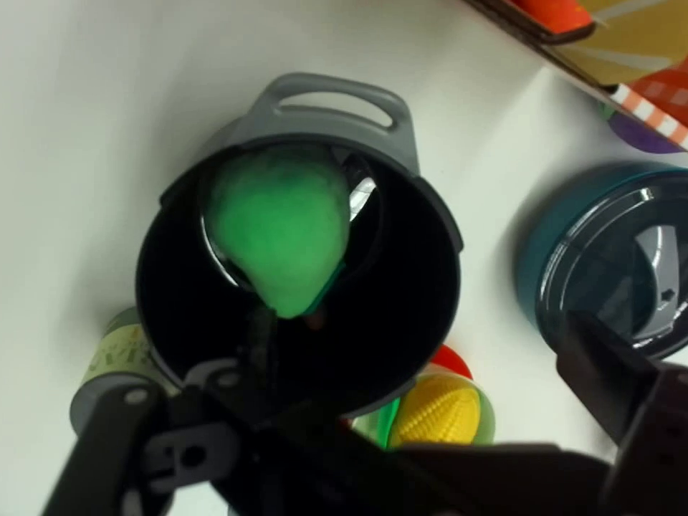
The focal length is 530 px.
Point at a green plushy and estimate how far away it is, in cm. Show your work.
Location: (278, 205)
Opposite edges: (235, 264), (341, 172)
Apparent size = sqrt((341 - 235)^2 + (264 - 172)^2) = 140 px
Actual size ≈ 5.3 cm
Distance = focal length * actual size / apparent size = 530 * 5.3 / 140 = 20.1 cm
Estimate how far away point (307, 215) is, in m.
0.19
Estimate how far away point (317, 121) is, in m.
0.16
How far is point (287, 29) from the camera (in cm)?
22.4
